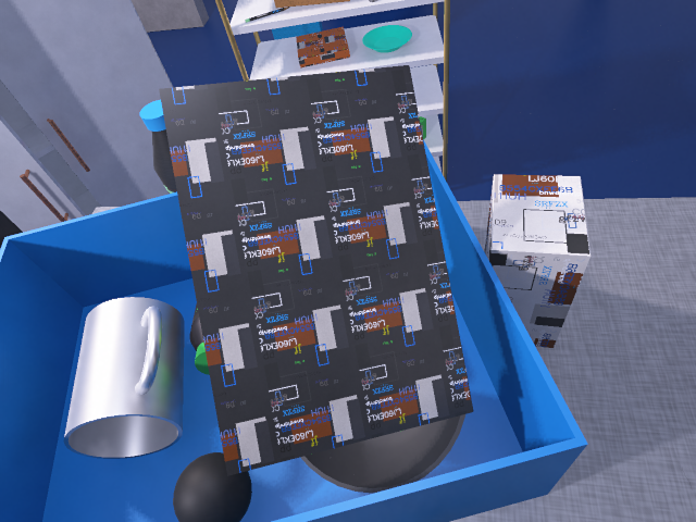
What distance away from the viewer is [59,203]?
1.103m

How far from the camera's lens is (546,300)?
35.6 centimetres

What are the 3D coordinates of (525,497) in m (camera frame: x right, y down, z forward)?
(0.127, 0.169, 0.330)

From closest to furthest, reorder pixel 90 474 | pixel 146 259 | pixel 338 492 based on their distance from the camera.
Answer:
pixel 338 492 < pixel 90 474 < pixel 146 259

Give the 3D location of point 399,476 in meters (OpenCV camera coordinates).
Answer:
(0.036, 0.149, 0.320)

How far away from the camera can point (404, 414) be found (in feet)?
0.954

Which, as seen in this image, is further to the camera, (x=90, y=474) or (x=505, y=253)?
(x=90, y=474)

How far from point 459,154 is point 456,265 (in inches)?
55.68

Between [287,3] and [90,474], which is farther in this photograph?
[287,3]

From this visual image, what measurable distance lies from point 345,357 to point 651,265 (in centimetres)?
33.9

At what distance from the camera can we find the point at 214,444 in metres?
0.399

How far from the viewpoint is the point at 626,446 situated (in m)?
0.352

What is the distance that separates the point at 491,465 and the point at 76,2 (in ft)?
4.255

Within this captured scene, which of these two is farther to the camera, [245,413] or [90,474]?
[90,474]

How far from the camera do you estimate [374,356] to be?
0.948ft

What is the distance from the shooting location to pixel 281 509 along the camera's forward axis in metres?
0.359

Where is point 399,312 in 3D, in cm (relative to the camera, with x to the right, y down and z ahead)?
(3.3, 3.3, 29.4)

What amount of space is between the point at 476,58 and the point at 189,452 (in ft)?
7.110

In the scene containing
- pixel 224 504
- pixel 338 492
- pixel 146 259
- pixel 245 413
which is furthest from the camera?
pixel 146 259

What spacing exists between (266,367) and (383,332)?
0.244ft

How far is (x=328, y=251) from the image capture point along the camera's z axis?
0.941 feet

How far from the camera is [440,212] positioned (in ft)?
1.361

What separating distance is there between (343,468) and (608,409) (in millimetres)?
217
